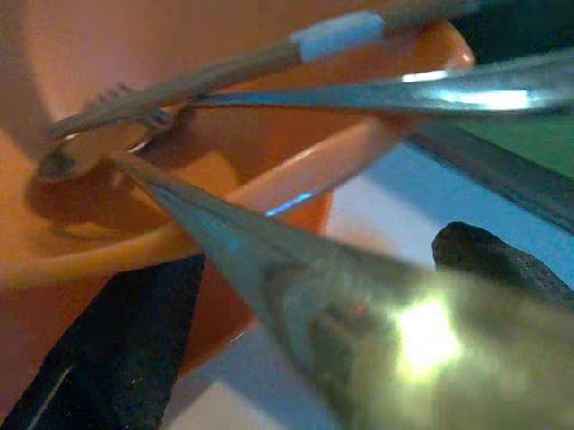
pixel (195, 165) camera distance: 0.128 m
depth of pixel (102, 346): 0.057 m
pixel (349, 153) distance to camera: 0.060 m
distance pixel (180, 331) to pixel (155, 244): 0.023 m
distance from camera to pixel (180, 331): 0.075 m
pixel (155, 244) distance to camera: 0.062 m
